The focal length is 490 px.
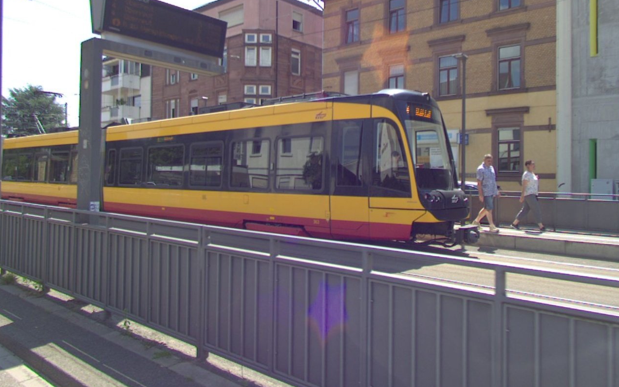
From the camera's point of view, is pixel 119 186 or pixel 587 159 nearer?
pixel 119 186

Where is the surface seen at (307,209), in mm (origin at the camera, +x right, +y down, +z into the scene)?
(-59, 344, 10889)

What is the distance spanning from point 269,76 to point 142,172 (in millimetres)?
18158

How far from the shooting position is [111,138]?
55.7 ft

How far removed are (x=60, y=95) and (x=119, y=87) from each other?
19.9 m

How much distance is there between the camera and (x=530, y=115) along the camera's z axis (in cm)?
2182

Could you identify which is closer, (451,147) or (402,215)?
(402,215)

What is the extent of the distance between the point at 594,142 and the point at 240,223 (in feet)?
53.2

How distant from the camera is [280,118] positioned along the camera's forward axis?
37.7ft

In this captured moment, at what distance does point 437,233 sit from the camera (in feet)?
33.5

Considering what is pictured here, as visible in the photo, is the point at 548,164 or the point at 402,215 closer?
the point at 402,215

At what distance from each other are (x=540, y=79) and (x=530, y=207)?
12051mm

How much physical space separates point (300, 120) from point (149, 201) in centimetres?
661

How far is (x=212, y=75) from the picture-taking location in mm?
6222

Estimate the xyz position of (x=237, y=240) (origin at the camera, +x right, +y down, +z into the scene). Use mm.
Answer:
(-1813, 1136, 12310)

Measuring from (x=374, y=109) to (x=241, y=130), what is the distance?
13.5 feet

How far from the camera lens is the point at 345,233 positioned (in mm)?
10272

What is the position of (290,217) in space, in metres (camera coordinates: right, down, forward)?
(-0.46, 0.52, 11.23)

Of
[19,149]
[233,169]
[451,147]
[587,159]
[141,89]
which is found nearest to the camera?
[451,147]

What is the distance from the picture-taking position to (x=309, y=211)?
35.6 ft

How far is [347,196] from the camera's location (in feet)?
33.4

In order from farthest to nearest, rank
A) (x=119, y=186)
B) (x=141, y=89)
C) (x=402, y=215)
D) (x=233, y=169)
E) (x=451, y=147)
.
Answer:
(x=141, y=89) > (x=119, y=186) > (x=233, y=169) > (x=451, y=147) > (x=402, y=215)

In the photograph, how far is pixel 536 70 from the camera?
21622 mm
